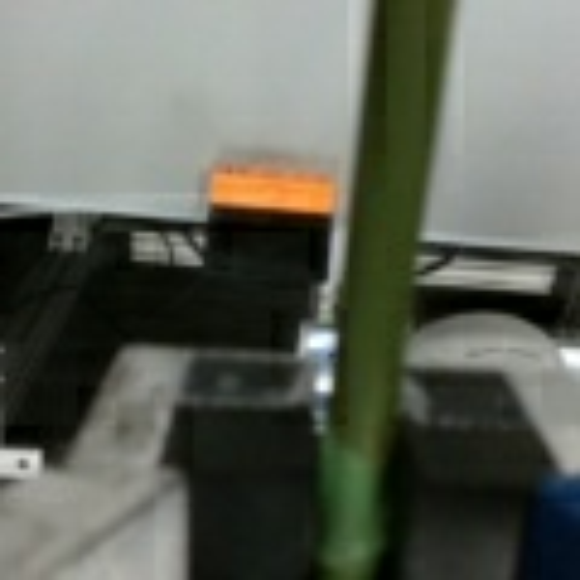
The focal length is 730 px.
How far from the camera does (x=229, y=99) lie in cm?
33.2

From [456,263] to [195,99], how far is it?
97.7cm

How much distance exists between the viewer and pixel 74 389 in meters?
1.44

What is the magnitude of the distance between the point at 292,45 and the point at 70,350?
120.5 cm

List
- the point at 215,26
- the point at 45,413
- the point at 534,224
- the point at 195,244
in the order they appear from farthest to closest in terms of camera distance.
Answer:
the point at 45,413 → the point at 195,244 → the point at 534,224 → the point at 215,26

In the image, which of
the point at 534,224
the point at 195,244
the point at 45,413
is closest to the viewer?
the point at 534,224

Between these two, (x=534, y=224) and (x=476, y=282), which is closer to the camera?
(x=534, y=224)

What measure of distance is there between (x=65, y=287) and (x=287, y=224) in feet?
2.44

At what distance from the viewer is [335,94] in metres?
0.34

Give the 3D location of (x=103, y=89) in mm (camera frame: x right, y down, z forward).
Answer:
(-93, -99, 327)

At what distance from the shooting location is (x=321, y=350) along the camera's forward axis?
0.49 meters

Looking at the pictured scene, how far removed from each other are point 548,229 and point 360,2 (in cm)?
14.3

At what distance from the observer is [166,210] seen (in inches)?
13.83

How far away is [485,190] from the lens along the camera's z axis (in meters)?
0.36

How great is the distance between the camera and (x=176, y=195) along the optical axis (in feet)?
1.14

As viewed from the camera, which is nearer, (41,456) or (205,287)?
(41,456)

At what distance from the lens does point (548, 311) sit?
1297mm

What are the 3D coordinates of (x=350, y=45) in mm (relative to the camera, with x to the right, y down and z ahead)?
(16, -118, 327)

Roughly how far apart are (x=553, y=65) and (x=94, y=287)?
3.577 ft

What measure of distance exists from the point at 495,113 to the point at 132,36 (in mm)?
166

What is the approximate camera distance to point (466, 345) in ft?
1.55

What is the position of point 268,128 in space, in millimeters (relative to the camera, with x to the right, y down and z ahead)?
(-21, -85, 339)

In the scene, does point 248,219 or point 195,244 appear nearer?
point 248,219
